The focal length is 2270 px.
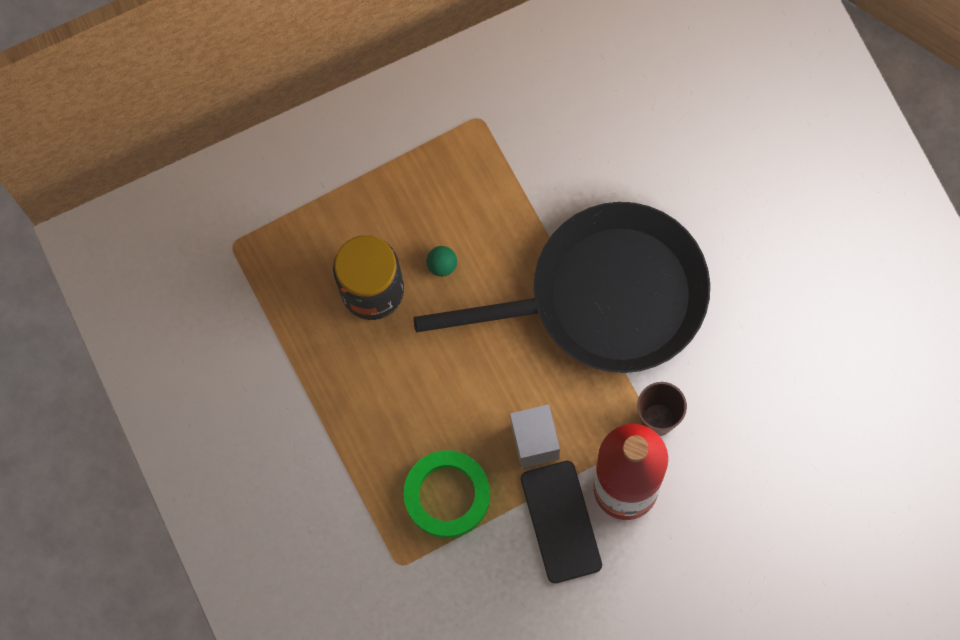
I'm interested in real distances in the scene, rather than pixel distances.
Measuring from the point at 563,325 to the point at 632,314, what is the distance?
96mm

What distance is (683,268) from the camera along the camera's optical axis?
3.122 metres

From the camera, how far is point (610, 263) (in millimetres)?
3127

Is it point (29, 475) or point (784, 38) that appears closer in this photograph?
point (784, 38)

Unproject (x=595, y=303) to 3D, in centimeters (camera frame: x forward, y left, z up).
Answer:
(311.4, -15.9, 2.3)

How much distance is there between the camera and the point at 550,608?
3025 millimetres

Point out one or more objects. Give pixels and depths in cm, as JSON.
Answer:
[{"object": "bottle", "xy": [630, 471], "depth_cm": 279.1}, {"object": "pan", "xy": [610, 289], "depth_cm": 311.8}]

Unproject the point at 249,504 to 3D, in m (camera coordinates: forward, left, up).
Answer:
(3.067, 0.312, -0.250)

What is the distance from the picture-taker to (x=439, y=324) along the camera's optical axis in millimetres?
3047

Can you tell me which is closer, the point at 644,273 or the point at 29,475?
the point at 644,273

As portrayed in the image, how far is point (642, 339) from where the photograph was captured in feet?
10.173

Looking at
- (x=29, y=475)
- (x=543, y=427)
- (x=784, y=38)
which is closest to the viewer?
(x=543, y=427)

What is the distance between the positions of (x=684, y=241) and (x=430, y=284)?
35.4cm

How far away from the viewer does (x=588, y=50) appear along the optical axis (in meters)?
3.204

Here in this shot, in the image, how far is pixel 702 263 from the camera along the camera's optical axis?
10.120ft

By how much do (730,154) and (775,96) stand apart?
107 millimetres

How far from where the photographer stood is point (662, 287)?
3.117 metres

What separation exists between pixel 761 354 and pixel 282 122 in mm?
744
